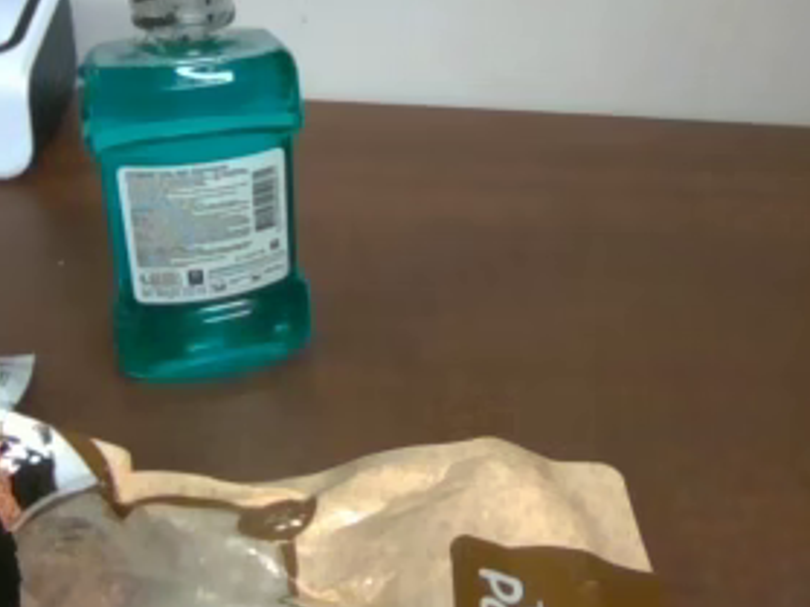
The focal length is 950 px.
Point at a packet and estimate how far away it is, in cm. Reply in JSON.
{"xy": [405, 596], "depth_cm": 24.9}
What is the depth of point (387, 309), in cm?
42.5
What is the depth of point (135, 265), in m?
0.344
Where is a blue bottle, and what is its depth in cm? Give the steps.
Pixel: (193, 108)
Opposite edges: (90, 148), (295, 139)
Size in the image = sqrt((295 - 90)^2 + (148 - 139)^2) = 205 px
Real size ≈ 7.0 cm
Distance from the camera = focal length * real size / size in the image = 950 * 7.0 / 205 = 32.4 cm
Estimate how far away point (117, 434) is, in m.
0.346
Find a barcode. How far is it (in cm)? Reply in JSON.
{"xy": [271, 172], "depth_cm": 34.6}
